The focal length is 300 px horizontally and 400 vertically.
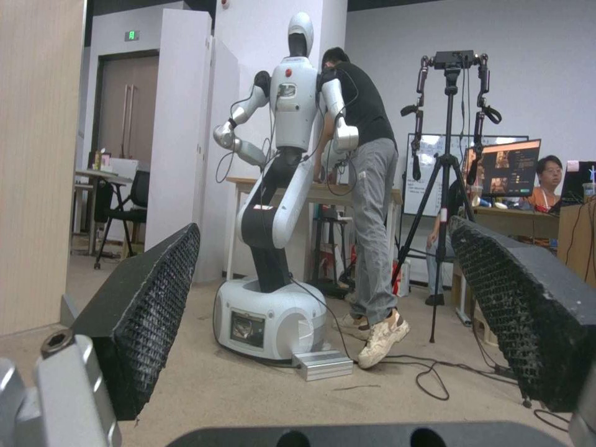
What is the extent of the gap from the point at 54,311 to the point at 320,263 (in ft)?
6.750

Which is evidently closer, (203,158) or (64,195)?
(64,195)

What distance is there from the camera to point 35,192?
1.244 m

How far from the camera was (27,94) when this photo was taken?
1.210 m

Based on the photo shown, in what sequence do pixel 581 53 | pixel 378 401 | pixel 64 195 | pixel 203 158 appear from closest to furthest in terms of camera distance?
pixel 378 401
pixel 64 195
pixel 203 158
pixel 581 53

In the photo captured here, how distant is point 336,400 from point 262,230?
58.8cm

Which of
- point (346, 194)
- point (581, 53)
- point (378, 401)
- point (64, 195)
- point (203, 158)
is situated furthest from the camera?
point (581, 53)

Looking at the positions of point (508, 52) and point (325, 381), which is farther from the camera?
point (508, 52)

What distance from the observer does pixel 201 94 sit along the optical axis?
2320 mm

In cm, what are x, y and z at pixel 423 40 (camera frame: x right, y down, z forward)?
(167.0, -182.9, 397.9)

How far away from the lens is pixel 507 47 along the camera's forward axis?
3627mm

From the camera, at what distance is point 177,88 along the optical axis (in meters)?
2.338

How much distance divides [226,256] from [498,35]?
377.9 cm

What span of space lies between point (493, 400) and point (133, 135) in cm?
475.7

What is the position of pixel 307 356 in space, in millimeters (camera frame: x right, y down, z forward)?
(42, 430, 1302)

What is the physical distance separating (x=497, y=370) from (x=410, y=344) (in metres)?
0.425

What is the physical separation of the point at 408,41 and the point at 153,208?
3.604 m

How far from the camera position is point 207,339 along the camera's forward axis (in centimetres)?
147.0

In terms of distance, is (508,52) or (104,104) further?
(104,104)

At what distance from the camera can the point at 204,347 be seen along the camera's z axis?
1377 mm

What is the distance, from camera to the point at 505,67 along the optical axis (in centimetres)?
362.9

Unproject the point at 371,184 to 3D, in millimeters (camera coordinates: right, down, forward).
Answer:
(379, -153, 1555)

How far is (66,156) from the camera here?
1362 millimetres
